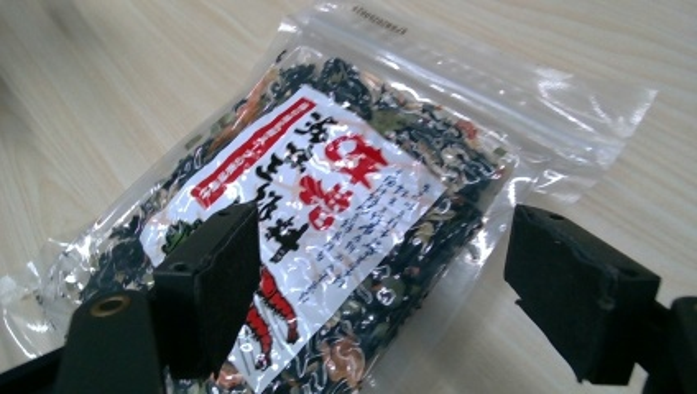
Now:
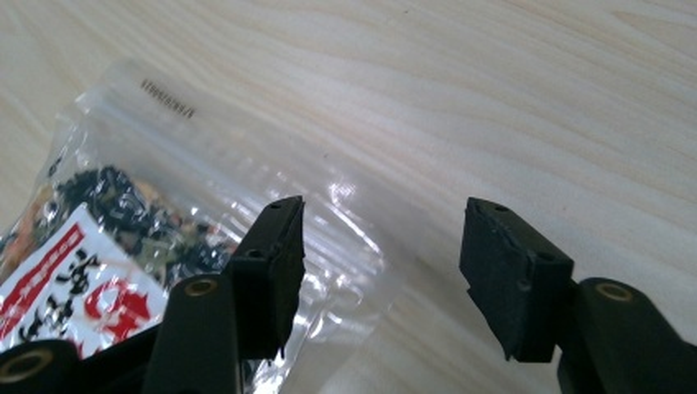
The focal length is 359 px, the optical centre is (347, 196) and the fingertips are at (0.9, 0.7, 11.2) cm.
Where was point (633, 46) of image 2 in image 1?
out of view
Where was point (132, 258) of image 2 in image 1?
[365, 121]
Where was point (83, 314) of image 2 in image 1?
[323, 157]
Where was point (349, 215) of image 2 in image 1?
[561, 107]
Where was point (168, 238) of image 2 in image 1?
[395, 112]
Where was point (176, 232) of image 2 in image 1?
[402, 109]
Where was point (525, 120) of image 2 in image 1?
out of view
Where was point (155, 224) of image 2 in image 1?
[381, 101]
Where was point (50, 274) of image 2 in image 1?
[285, 129]
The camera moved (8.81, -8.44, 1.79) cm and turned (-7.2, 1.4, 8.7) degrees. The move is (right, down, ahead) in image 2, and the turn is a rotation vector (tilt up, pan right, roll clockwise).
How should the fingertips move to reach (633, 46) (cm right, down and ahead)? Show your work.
Match in image 1: out of view, so can't triangulate
Depth: about 13.5 cm
Right of the camera: about 10.9 cm
Down from the camera: about -5.7 cm
Offset = (right, down, depth) - fingertips = (10.9, -5.7, 13.5) - (0.9, 0.7, 11.2) = (10.0, -6.4, 2.3) cm
Is that point where the fingertips would close? no
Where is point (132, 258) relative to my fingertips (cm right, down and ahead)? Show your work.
Match in image 1: (365, 121)
Lens distortion: small
Corrected for the turn = (365, 121) rotated by (7.2, -1.4, -8.7) degrees = (341, 71)
Parallax in x = 341 - 132 = 209 px
Pixels from centre = 341 - 347 = -6 px
Depth = (focal length * move right - pixels from centre * move ahead) / parallax = (359 * 8.81 - (-6) * 1.79) / 209 = (3162.79 - (-10.74)) / 209 = 3173.53 / 209 = 15.2 cm
Right of the camera = (x - centre x) * depth / focal length = (132 - 347) * 15.2 / 359 = -9.1 cm
Down from the camera = (y - centre y) * depth / focal length = (258 - 196) * 15.2 / 359 = 2.6 cm
Offset = (right, down, depth) - fingertips = (-9.1, 2.6, 15.2) - (0.9, 0.7, 11.2) = (-10.0, 1.9, 4.0) cm
Is that point where the fingertips would close? no
